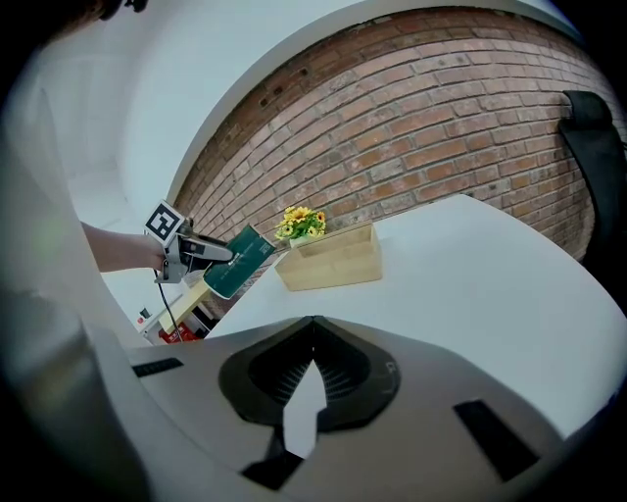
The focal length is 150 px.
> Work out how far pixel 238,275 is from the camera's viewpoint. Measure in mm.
297
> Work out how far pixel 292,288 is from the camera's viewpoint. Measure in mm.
364
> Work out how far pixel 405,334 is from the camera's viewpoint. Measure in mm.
153
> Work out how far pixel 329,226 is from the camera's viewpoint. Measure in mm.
608
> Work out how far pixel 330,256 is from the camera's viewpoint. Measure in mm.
276
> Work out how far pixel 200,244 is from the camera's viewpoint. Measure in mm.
246
